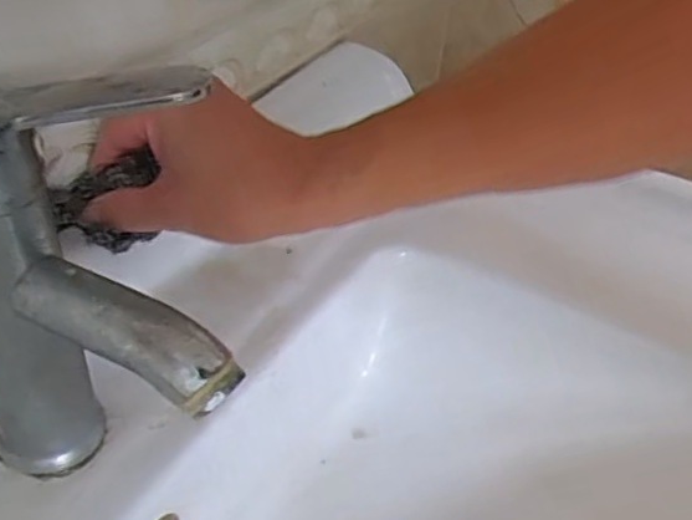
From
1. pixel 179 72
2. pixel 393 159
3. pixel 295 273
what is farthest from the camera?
pixel 295 273

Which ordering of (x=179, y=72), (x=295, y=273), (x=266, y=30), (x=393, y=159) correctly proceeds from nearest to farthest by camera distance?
(x=179, y=72) < (x=393, y=159) < (x=295, y=273) < (x=266, y=30)

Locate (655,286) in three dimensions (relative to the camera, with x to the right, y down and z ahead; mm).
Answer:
(197, 17, 496)

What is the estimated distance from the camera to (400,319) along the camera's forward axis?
51.5 centimetres

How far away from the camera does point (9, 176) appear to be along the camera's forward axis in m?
0.263

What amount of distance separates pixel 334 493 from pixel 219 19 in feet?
1.016

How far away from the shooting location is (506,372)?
50.1cm

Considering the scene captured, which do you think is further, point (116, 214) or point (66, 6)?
point (116, 214)

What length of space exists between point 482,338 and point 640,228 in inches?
5.02

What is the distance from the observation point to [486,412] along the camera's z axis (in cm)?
49.9

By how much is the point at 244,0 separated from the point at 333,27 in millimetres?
140

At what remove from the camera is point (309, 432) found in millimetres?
502

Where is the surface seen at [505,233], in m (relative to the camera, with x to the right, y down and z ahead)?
(0.105, -0.018, 0.511)

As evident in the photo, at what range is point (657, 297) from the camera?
494 mm

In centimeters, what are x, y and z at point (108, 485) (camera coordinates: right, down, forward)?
(-10.8, 10.3, 34.3)

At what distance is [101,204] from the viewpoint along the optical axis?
400 mm

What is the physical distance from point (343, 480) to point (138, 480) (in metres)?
0.176

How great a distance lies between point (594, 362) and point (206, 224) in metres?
0.264

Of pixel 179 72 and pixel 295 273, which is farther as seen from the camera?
pixel 295 273

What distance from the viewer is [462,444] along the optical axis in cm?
49.6

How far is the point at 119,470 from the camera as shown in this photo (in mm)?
350

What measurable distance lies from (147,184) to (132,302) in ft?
0.443

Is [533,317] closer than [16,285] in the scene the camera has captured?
No
